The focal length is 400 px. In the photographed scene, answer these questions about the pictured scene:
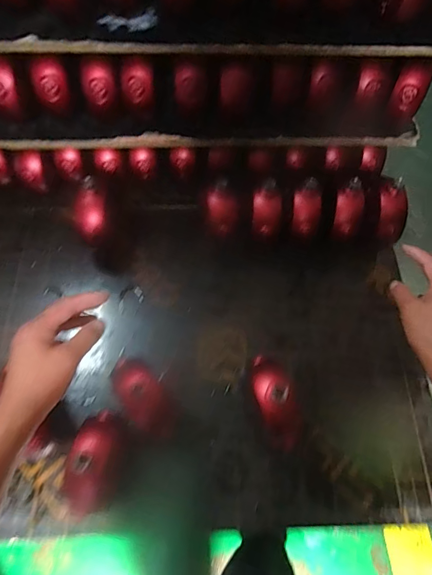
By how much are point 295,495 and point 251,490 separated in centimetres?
7.2

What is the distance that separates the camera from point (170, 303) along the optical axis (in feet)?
2.525

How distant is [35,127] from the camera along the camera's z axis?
73.0cm

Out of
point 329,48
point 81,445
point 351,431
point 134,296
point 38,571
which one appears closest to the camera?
point 81,445

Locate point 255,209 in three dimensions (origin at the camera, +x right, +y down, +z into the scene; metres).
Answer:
(0.072, -0.142, 0.728)

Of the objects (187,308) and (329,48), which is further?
(187,308)

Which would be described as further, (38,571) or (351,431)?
(38,571)

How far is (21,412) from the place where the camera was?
346 millimetres

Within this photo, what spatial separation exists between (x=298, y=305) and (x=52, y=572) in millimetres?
1019

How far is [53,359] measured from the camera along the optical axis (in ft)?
1.194

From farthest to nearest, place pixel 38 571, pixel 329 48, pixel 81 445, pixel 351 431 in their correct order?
pixel 38 571 > pixel 351 431 > pixel 329 48 > pixel 81 445

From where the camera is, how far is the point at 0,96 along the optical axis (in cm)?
63.4

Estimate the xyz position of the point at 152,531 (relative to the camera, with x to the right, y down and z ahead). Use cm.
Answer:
(-10.1, 38.4, 62.6)

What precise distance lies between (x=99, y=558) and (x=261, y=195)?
3.540 ft

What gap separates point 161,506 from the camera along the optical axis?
63.5 cm

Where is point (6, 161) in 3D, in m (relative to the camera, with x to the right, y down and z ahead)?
(-0.424, -0.256, 0.807)

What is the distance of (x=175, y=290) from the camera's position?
781 mm

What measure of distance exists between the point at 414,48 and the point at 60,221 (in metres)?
0.710

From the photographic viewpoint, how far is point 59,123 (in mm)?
744

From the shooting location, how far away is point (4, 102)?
642 mm

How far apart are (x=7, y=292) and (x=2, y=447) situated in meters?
0.509

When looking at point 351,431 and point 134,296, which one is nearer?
point 351,431

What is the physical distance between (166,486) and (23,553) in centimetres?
78.7
